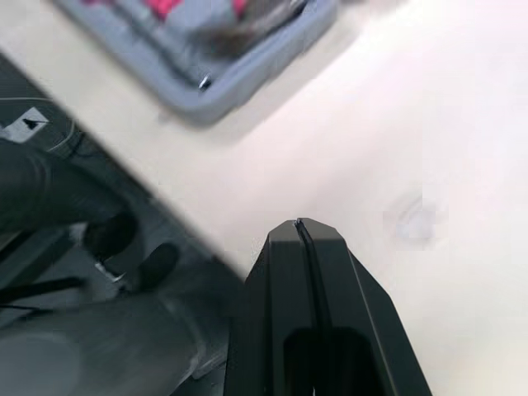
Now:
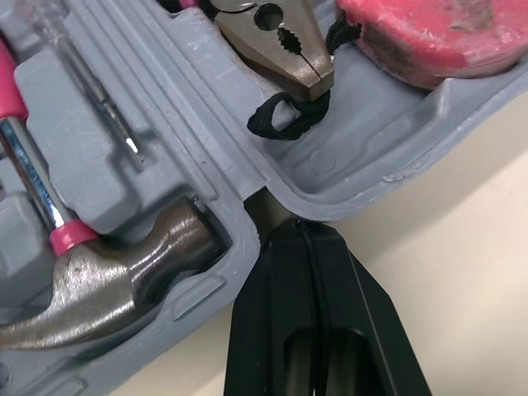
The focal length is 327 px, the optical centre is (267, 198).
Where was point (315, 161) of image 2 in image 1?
out of view
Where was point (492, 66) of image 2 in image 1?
out of view
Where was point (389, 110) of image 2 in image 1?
out of view
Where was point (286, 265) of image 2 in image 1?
on the gripper
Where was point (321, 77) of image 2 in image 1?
out of view
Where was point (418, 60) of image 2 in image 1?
out of view
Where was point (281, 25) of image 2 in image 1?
out of view
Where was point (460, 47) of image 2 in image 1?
out of view
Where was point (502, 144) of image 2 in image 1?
out of view
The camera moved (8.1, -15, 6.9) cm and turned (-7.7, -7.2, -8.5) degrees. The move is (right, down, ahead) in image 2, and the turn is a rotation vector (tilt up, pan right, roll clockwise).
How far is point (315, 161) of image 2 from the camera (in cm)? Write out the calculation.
In image 1: out of view, so can't triangulate
Estimated depth ≈ 10.1 cm
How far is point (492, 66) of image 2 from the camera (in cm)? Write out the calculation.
In image 1: out of view, so can't triangulate
Estimated depth ≈ 8.8 cm
